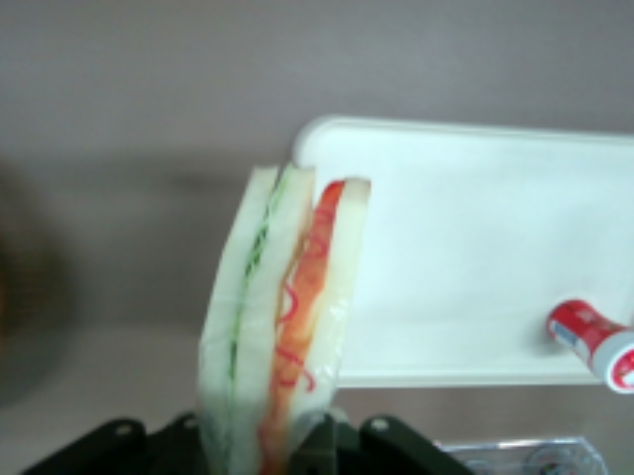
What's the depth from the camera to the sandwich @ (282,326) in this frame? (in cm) approximately 11.5 centimeters
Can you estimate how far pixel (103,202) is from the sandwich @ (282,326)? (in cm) approximately 28.4 centimeters
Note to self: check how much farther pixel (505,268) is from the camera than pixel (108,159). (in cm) approximately 6.2 centimeters
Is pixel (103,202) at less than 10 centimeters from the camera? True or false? false
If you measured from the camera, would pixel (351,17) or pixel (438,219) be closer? pixel (351,17)
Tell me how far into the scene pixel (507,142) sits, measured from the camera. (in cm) approximately 34.4 centimeters
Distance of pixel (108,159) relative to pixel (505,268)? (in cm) approximately 38.0 centimeters
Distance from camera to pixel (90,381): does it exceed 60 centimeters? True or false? false
